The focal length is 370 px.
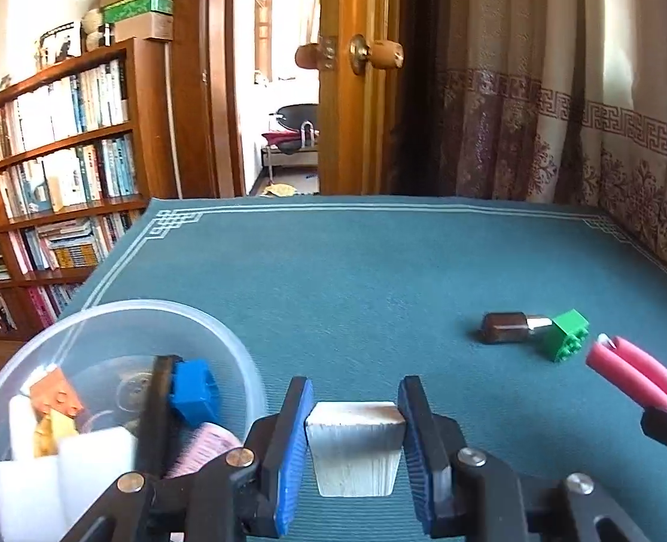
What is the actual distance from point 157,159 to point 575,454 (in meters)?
1.226

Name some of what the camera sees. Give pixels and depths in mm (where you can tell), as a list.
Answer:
- white wedge-shaped block (355,448): 103 mm
- tube (642,370): 152 mm
- teal cloth (361,268): 364 mm
- bookshelf (32,197)
- clear plastic bowl (2,400)
- blue brick (194,394): 192 mm

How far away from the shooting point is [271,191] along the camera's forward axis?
281.8 cm

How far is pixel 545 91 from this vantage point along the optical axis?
1.623 ft

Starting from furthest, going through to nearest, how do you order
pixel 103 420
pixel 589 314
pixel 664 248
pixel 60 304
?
pixel 60 304 > pixel 664 248 > pixel 589 314 > pixel 103 420

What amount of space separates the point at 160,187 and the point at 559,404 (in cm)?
119.4

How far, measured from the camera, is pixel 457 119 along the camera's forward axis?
70.5 cm

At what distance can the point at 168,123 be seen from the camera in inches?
43.25

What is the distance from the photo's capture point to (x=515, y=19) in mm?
497

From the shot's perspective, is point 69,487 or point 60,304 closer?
point 69,487

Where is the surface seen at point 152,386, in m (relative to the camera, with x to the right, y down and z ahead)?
(-0.113, 0.069, 0.200)

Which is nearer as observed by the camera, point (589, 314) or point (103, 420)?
point (103, 420)

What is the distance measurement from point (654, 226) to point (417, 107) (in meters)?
0.690

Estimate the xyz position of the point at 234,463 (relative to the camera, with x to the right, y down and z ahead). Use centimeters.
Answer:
(-2.3, 4.3, 7.3)

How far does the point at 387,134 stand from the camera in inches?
30.75

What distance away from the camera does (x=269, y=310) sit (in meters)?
0.311

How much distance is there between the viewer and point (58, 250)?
114.9 centimetres

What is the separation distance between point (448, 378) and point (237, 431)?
0.147 metres
